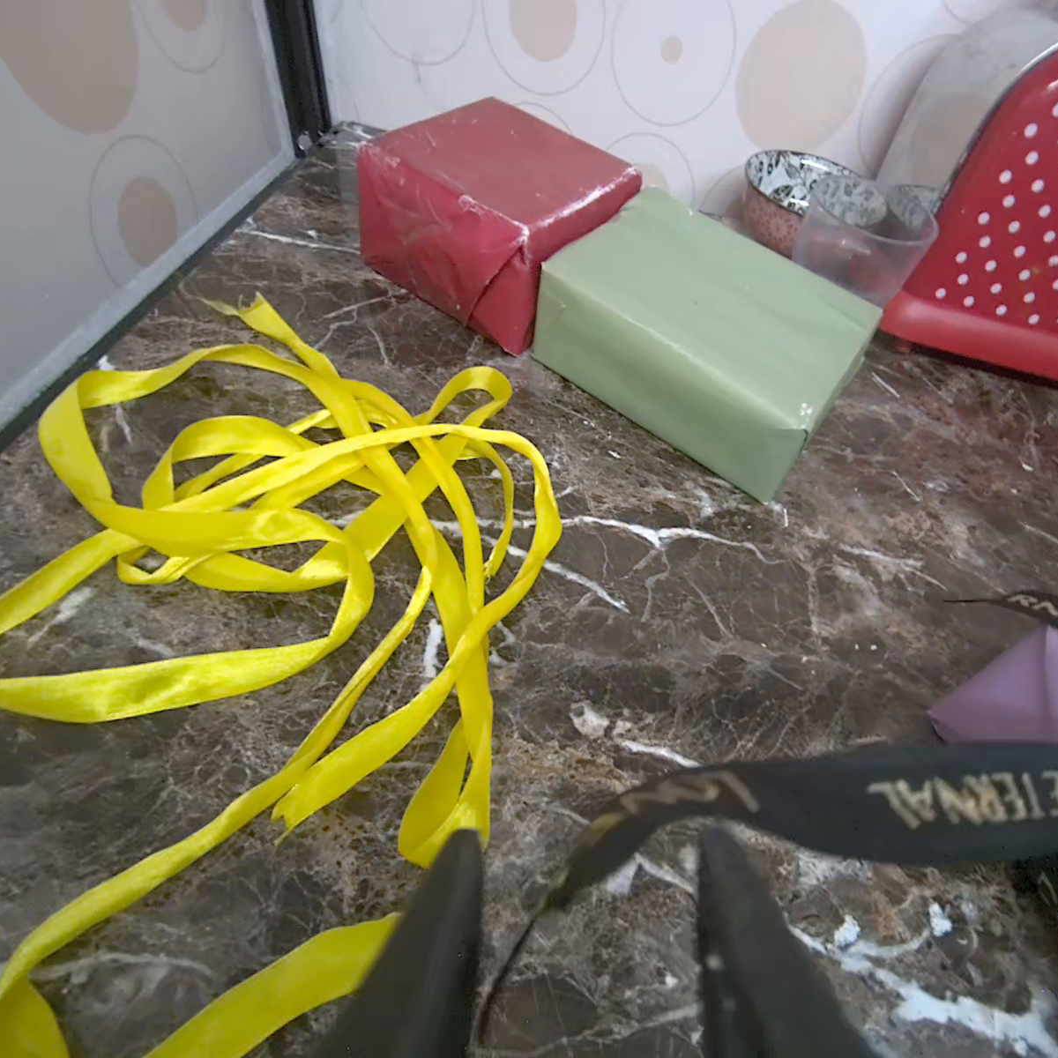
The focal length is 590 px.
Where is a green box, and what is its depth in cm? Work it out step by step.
Location: (711, 339)
Opposite edges: (568, 246), (827, 409)
Span in the image = √((827 − 568)² + (409 − 246)²) = 306 px
Real span ≈ 16.9 cm
Distance from the camera = focal length × real span / span in the image = 590 × 16.9 / 306 = 32.6 cm
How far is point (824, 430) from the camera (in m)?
0.388
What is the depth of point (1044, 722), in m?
0.212
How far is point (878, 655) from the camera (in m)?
0.292
